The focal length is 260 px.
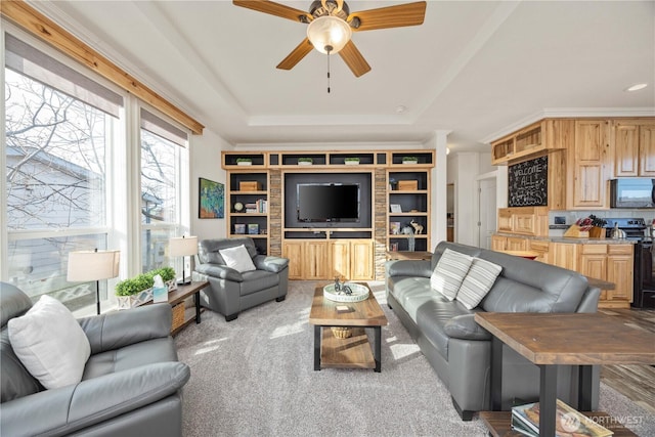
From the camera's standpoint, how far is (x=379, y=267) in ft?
15.3

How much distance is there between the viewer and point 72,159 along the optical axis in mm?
2117

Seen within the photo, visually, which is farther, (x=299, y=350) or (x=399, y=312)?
(x=399, y=312)

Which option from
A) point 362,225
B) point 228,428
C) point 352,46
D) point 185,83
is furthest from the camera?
point 362,225

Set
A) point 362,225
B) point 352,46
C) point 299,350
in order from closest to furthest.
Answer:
1. point 352,46
2. point 299,350
3. point 362,225

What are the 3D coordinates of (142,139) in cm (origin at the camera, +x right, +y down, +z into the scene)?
(-208, -89, 292)

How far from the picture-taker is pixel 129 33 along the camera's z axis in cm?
198

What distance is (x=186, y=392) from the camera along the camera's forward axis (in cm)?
175

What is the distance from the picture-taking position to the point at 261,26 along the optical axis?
2088 millimetres

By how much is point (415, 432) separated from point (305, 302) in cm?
223

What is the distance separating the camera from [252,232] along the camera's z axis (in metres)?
4.91

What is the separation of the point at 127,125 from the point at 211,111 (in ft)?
3.77

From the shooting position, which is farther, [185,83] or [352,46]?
[185,83]

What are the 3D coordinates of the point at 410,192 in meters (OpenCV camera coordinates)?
(1.54, -0.47, 4.78)

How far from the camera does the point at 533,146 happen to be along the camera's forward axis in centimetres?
378

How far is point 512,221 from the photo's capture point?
438 cm

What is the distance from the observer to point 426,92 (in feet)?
10.5

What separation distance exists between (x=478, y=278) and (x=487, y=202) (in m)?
4.46

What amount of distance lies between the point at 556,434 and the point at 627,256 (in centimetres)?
366

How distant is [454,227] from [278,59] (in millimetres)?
5200

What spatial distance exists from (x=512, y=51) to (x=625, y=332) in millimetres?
2226

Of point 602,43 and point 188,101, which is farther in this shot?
point 188,101

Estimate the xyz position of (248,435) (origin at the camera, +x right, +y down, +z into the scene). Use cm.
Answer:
(-43, 119, 142)
